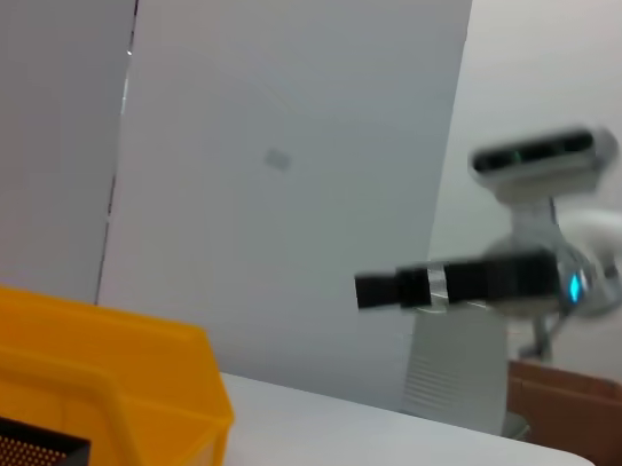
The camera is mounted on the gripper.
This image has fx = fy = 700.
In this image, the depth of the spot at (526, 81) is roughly 2349 mm.
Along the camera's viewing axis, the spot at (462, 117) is 2377 mm out.
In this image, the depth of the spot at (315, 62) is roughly 841 mm.
